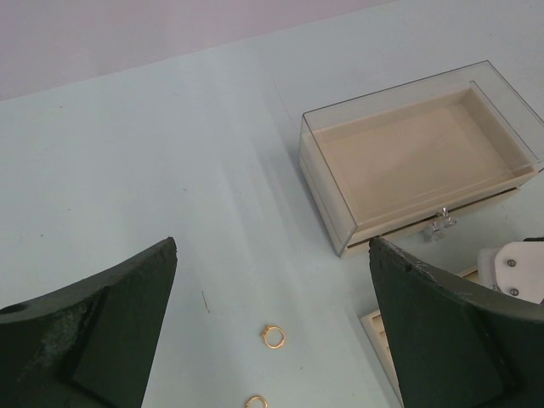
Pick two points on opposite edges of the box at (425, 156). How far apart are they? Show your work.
Actual size: about 15.4 cm
Opposite edges: (401, 85), (446, 215)
Size in pixels = sqrt((446 - 401)^2 + (215 - 85)^2) = 138 px
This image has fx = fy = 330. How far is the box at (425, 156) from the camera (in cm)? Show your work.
Distance from the camera = focal length * actual size / size in pixels = 330 * 15.4 / 138 = 36.8 cm
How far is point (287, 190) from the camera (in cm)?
42.5
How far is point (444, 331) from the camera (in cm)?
8.4
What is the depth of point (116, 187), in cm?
42.8
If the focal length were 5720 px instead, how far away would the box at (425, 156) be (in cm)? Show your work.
Distance from the camera = focal length * actual size / size in pixels = 5720 * 15.4 / 138 = 638.3 cm
